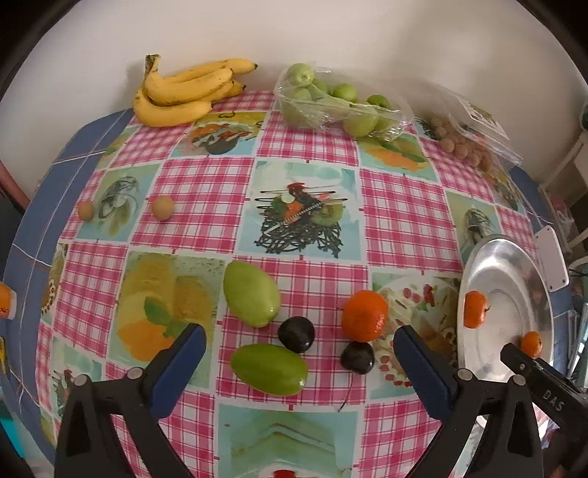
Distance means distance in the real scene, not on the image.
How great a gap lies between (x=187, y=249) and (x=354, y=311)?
16.0 centimetres

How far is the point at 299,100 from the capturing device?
0.713ft

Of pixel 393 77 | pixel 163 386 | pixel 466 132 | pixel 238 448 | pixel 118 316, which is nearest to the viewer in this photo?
pixel 163 386

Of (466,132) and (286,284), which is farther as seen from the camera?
(466,132)

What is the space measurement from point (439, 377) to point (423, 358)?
0.013m

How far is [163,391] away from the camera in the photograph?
6.2 centimetres

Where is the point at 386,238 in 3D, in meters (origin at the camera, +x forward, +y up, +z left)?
(0.217, 0.020, -0.090)

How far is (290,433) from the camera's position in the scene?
0.142m

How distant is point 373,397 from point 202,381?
0.143m

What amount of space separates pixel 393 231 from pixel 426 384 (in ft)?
0.580

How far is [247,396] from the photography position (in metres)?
0.153

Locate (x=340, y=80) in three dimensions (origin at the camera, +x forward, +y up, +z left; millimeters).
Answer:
(280, 290, -69)

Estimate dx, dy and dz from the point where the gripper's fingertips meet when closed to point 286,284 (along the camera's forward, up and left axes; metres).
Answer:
(0.062, 0.013, 0.009)

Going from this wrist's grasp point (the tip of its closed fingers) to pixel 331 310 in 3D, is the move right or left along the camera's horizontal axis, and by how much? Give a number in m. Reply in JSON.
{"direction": "right", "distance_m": 0.028}

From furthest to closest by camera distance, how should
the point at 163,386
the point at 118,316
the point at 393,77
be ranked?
the point at 393,77 → the point at 118,316 → the point at 163,386

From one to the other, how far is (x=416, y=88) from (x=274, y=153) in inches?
12.30

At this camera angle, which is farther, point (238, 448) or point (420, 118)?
point (420, 118)

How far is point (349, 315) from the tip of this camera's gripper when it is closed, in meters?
0.044

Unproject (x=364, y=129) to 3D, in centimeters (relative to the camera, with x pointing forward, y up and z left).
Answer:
(25.4, 17.0, -8.7)

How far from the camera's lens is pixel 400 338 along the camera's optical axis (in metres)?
0.097

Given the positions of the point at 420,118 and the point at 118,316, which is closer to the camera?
the point at 118,316

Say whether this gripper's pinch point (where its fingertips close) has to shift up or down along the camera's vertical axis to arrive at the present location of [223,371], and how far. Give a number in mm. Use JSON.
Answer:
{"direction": "down", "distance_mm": 57}

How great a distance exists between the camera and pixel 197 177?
0.233 m

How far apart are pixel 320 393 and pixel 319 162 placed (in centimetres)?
23.8

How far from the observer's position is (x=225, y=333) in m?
0.173

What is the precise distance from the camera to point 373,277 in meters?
0.199

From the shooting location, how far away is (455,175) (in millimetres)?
265
